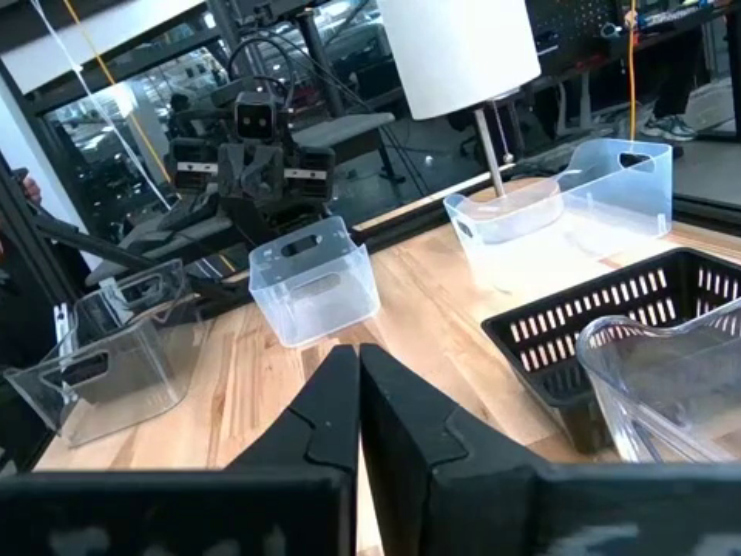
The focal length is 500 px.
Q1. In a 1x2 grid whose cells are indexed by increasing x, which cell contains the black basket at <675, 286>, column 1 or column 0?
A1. Column 1

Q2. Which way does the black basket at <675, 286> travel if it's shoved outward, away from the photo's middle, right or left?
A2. Right

